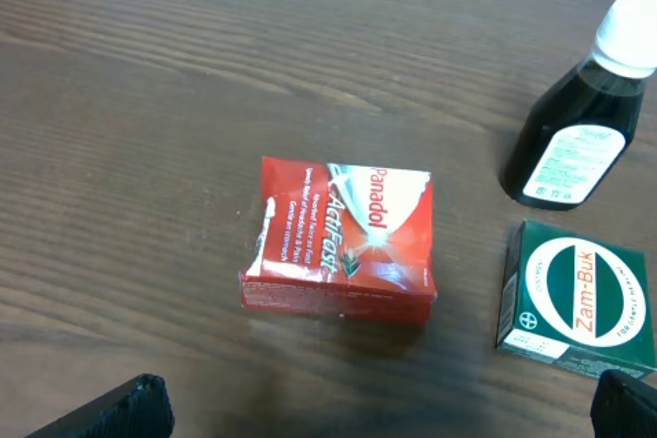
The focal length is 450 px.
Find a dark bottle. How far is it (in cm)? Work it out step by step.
Pixel: (577, 132)
Edge pixels: (561, 79), (633, 133)
Size in pixels = √((633 - 561)² + (133 - 79)²) = 90 px
True size ≈ 4.4 cm
Distance from the camera = focal length × true size / size in pixels = 450 × 4.4 / 90 = 22.0 cm
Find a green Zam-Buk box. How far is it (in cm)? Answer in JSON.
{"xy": [575, 307], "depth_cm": 19.8}
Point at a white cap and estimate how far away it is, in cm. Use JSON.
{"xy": [641, 28], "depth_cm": 17.9}
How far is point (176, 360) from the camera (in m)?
0.194
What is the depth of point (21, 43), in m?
0.299
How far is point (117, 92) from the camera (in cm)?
28.1
